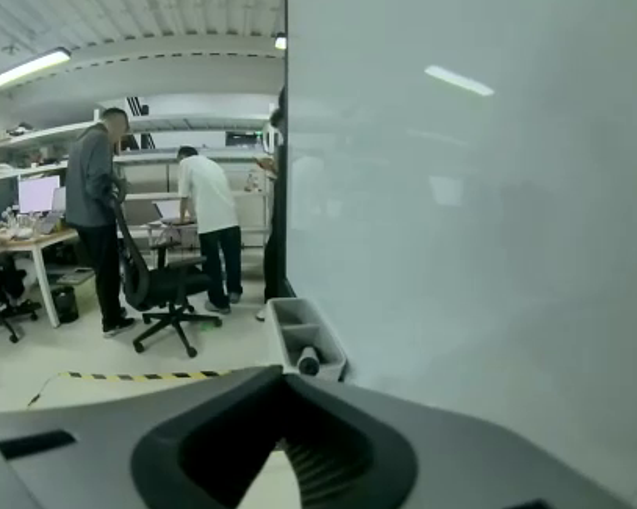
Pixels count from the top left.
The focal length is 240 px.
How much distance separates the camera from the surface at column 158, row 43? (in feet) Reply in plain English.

The surface at column 158, row 43 is at a depth of 5.8 feet.

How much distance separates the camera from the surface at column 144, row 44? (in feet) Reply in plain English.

The surface at column 144, row 44 is at a depth of 5.6 feet.

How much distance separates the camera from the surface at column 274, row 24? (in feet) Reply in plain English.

The surface at column 274, row 24 is at a depth of 6.4 feet.

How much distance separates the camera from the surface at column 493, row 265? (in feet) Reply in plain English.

The surface at column 493, row 265 is at a depth of 0.3 feet.

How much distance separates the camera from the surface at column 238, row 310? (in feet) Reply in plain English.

The surface at column 238, row 310 is at a depth of 6.5 feet.

